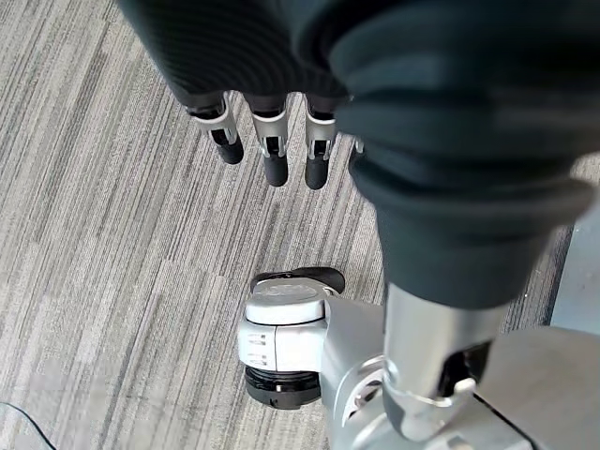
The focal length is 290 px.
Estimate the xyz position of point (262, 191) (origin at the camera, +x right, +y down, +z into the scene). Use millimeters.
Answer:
(-85, -96, 562)

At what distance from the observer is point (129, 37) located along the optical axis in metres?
0.592

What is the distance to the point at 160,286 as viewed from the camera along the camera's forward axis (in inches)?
22.00

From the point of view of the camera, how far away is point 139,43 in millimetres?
594

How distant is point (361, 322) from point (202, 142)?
0.519 metres

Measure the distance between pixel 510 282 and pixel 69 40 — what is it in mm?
850

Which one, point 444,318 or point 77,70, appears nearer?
point 444,318

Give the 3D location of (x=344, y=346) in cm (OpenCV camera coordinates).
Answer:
(2.2, 5.9, 16.5)

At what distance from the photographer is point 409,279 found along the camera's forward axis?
0.236 feet

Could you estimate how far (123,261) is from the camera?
563 mm

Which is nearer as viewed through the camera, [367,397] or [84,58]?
[367,397]

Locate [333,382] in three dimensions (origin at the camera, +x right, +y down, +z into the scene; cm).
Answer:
(1.4, 7.5, 15.5)

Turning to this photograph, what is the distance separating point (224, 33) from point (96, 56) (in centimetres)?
72.8

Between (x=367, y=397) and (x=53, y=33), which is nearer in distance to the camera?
(x=367, y=397)

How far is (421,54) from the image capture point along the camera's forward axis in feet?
0.158

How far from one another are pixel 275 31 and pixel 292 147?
1.711 feet

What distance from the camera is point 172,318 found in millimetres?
553

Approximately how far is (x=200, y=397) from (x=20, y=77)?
0.732m

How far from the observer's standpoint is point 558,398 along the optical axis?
0.291 feet

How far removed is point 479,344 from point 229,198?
21.14 inches

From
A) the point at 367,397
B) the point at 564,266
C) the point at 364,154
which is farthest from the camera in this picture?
the point at 564,266

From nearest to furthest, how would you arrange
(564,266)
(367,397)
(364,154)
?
(364,154)
(367,397)
(564,266)

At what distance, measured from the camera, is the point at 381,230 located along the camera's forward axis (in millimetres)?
74
